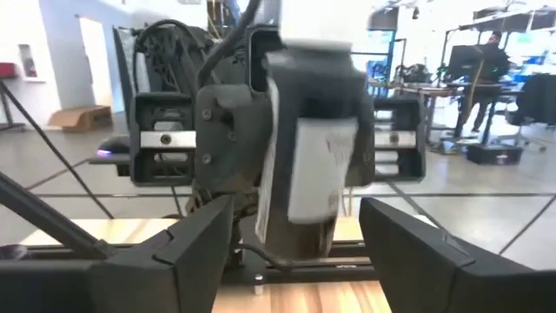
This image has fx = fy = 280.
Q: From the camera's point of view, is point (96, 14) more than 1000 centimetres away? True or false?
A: False.
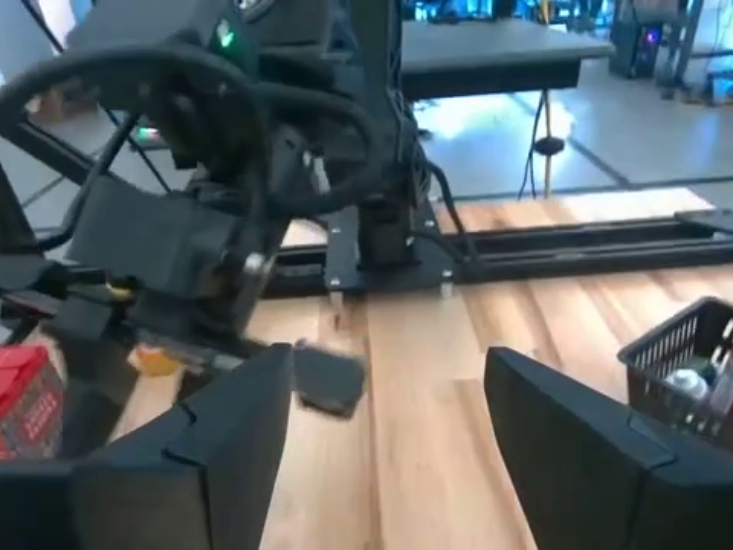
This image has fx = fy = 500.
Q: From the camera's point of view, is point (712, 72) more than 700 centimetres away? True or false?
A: False.
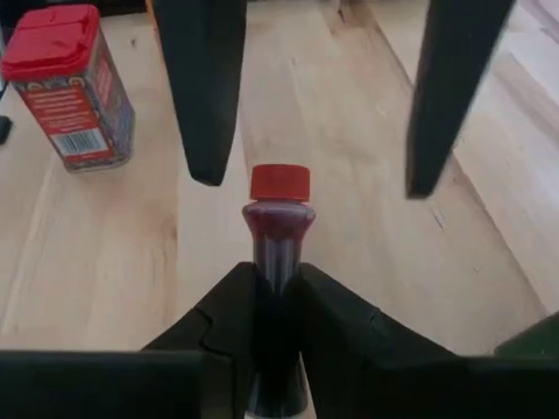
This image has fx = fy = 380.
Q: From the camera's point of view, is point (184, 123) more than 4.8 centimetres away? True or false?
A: True.
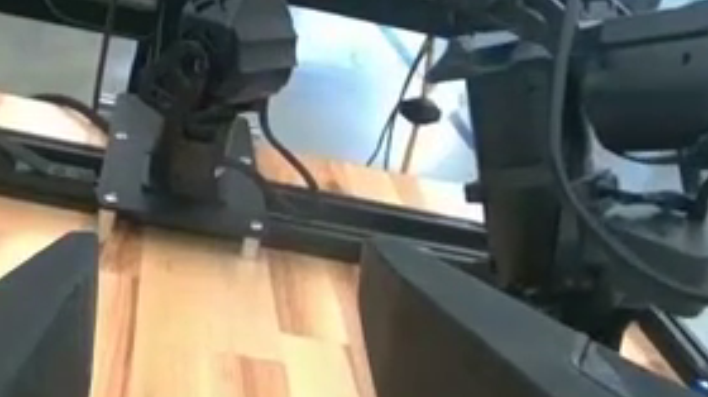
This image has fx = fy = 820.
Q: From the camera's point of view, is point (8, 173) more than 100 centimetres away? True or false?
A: False.
